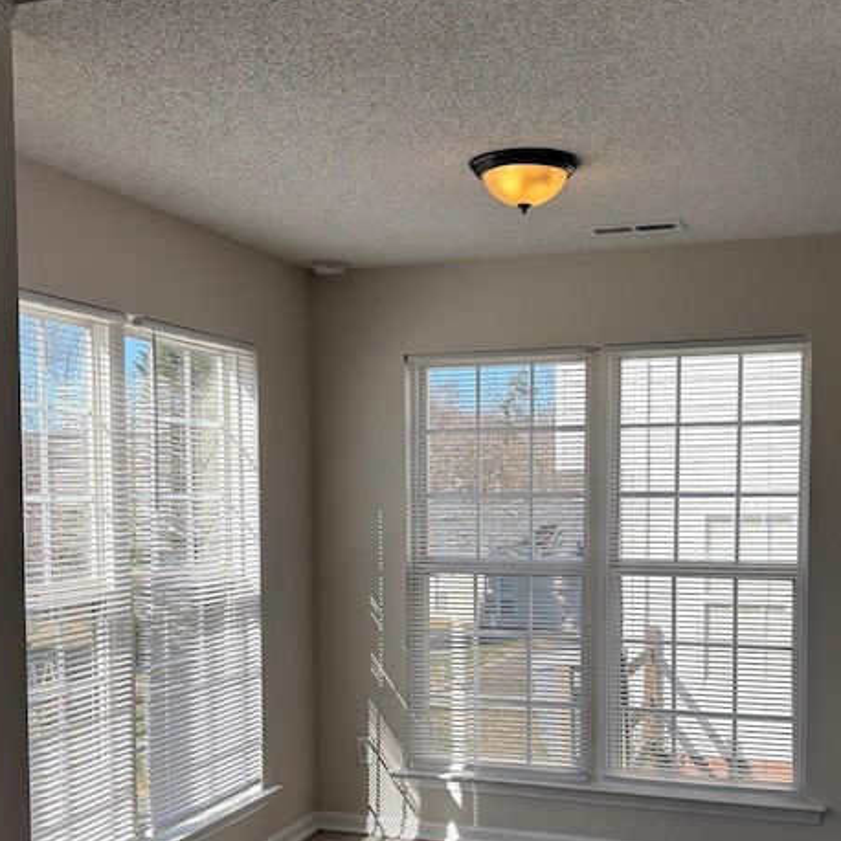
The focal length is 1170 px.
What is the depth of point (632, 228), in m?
4.504
